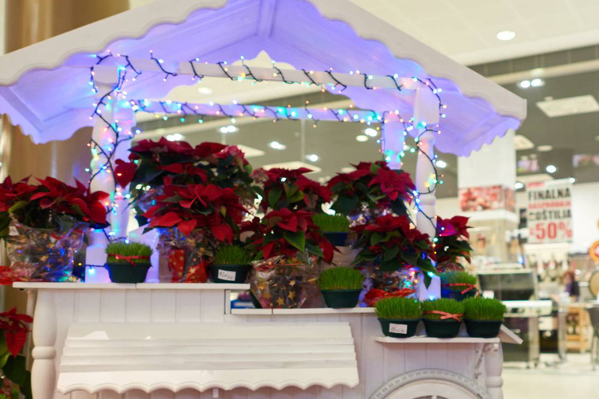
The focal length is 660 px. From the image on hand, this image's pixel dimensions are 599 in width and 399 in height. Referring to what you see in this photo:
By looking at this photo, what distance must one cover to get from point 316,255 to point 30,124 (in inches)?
53.2

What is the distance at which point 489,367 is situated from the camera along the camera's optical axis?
2.17m

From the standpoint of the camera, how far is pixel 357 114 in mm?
3180

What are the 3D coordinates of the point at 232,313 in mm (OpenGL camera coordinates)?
(-219, -380, -2200)

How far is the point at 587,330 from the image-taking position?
729 centimetres

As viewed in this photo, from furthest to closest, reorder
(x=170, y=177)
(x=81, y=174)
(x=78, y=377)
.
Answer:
1. (x=81, y=174)
2. (x=170, y=177)
3. (x=78, y=377)

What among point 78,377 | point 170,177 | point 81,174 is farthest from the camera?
point 81,174

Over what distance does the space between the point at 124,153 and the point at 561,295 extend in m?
6.03

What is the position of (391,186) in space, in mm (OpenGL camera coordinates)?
(334, 48, -2382)

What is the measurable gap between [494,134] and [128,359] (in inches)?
65.9

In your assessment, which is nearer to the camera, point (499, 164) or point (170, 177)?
point (170, 177)

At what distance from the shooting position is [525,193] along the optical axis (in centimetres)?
774

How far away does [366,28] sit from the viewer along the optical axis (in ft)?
7.25

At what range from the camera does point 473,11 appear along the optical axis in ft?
22.2

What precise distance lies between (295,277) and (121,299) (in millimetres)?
566

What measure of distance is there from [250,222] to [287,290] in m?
0.28

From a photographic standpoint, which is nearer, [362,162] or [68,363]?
[68,363]

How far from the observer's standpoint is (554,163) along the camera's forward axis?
765cm

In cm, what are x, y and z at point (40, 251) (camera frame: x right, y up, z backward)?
(-84, -18, -229)

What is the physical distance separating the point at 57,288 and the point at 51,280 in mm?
119

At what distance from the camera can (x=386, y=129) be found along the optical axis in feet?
9.65

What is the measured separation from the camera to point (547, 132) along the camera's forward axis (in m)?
7.77

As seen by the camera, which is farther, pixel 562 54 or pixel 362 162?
pixel 562 54
